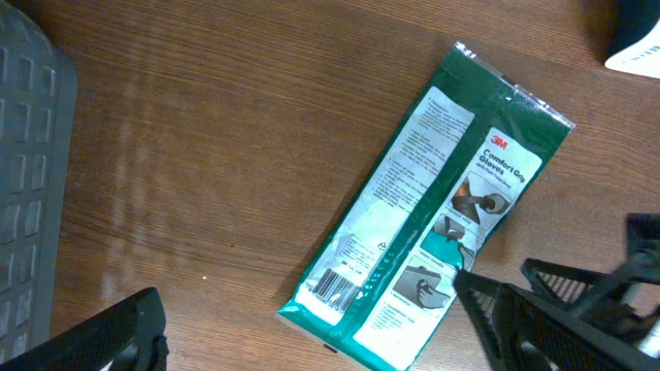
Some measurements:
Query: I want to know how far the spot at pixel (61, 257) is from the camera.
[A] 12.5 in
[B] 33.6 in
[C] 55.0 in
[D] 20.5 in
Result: [A]
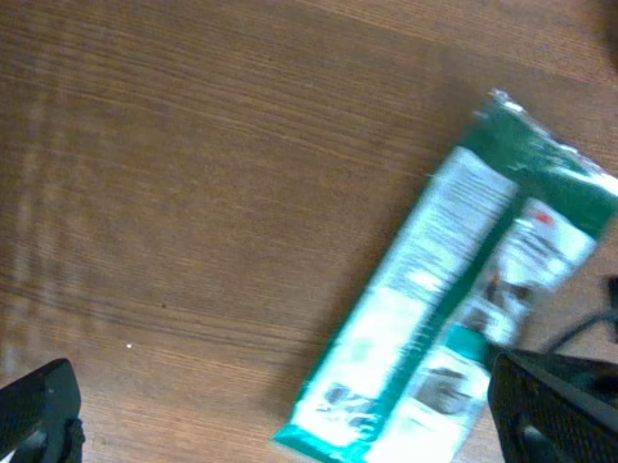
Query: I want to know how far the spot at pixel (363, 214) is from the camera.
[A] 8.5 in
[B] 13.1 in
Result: [B]
